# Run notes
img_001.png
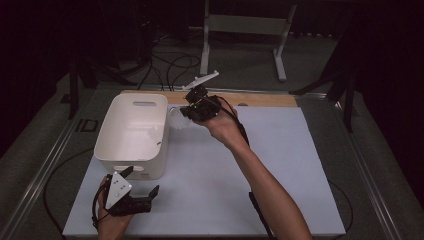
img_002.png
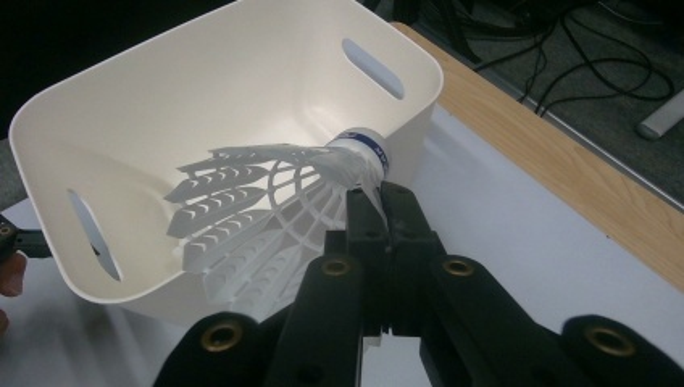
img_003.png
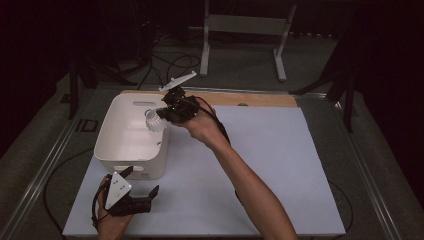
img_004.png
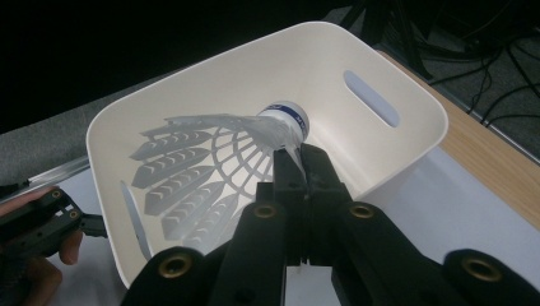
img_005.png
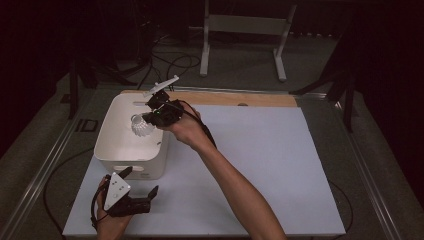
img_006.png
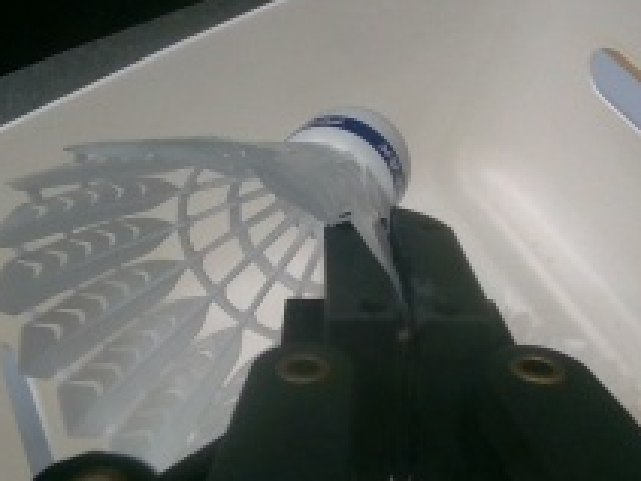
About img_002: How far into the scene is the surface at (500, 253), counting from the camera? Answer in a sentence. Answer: Relative to the camera, the surface at (500, 253) sits at a depth of 32.6cm.
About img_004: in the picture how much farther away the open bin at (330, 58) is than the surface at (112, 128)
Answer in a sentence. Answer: The open bin at (330, 58) sits deeper in the scene than the surface at (112, 128), by 6.0cm.
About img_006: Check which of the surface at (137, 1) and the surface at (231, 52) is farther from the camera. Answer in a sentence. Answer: Of the pair the surface at (137, 1) and the surface at (231, 52), the one farther out is the surface at (137, 1).
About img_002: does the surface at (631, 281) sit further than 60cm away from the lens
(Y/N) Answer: N
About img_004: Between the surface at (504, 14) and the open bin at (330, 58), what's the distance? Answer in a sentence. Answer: The surface at (504, 14) and the open bin at (330, 58) are 132.3cm apart.
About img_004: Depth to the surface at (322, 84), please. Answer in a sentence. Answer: The camera sees the surface at (322, 84) at a depth of 34.1cm.
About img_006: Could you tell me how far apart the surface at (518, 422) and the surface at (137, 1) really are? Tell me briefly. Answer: The surface at (518, 422) and the surface at (137, 1) are 130.9cm apart.
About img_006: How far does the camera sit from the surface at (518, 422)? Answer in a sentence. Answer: The z-distance from the camera to the surface at (518, 422) is 6.3cm.
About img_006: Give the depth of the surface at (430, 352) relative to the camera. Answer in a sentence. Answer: The range from the camera to the surface at (430, 352) is 7.9cm.
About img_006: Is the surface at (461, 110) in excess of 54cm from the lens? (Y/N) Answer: N
